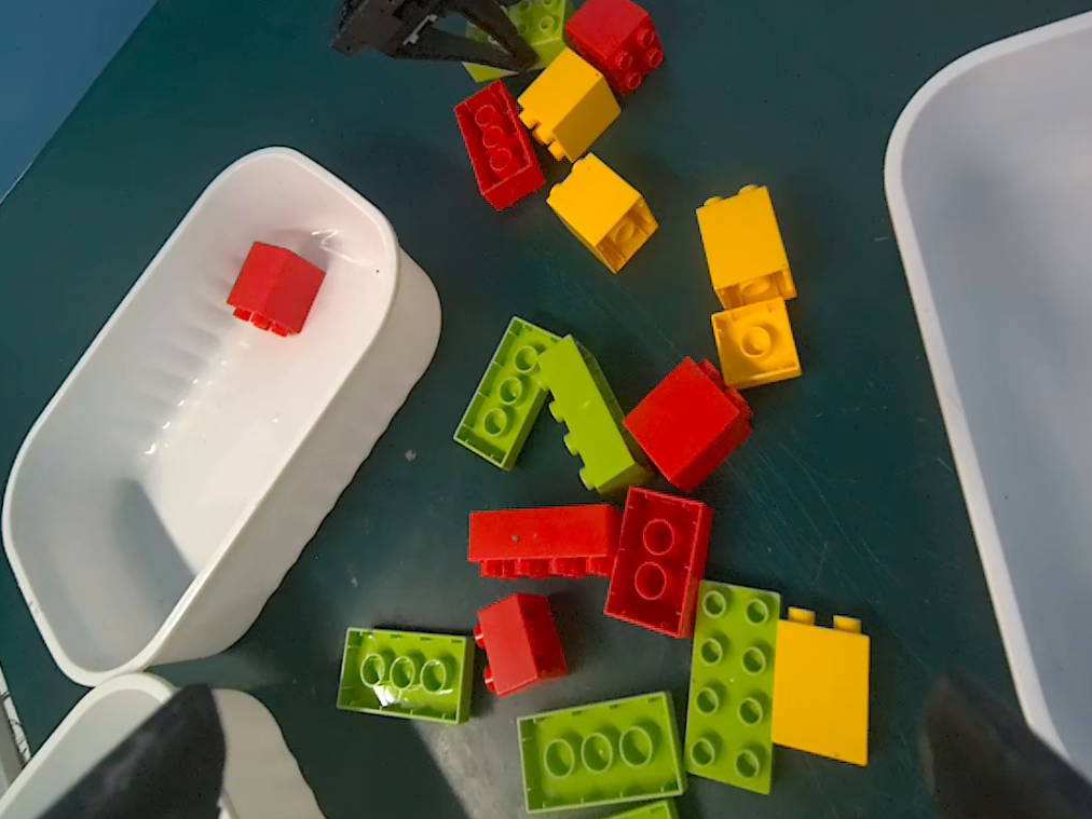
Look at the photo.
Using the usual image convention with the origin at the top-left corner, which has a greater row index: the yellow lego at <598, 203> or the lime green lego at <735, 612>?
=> the lime green lego
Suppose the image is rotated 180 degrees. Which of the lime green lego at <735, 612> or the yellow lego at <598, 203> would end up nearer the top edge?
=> the lime green lego
